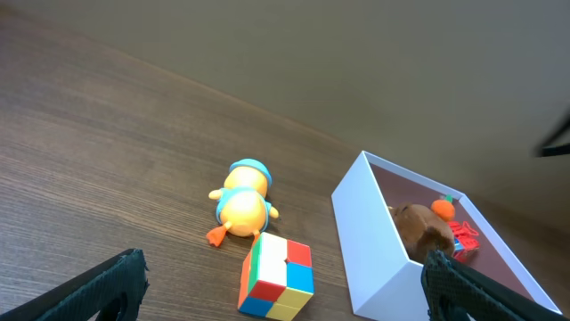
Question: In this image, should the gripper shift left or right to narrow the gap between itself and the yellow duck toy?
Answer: left

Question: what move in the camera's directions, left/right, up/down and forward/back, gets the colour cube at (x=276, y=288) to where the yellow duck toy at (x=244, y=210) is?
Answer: left: 3.4 centimeters, up: 5.0 centimeters and forward: 6.4 centimeters

